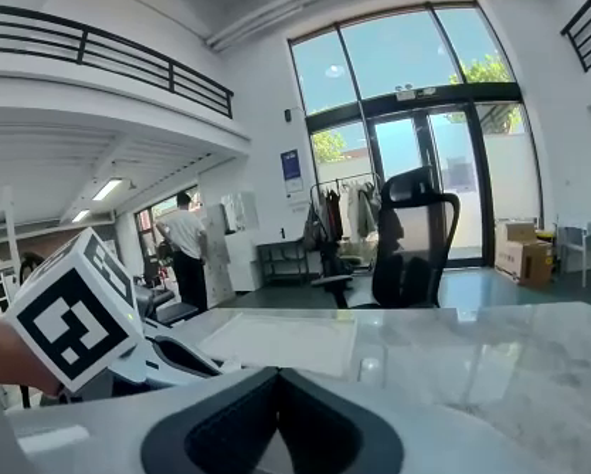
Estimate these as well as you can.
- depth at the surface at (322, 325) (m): 0.34
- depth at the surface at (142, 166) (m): 3.44
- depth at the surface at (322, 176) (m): 3.47
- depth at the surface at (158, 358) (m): 0.15
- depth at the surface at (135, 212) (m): 4.88
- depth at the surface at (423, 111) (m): 2.81
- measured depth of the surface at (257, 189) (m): 3.67
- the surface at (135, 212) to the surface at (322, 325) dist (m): 6.29
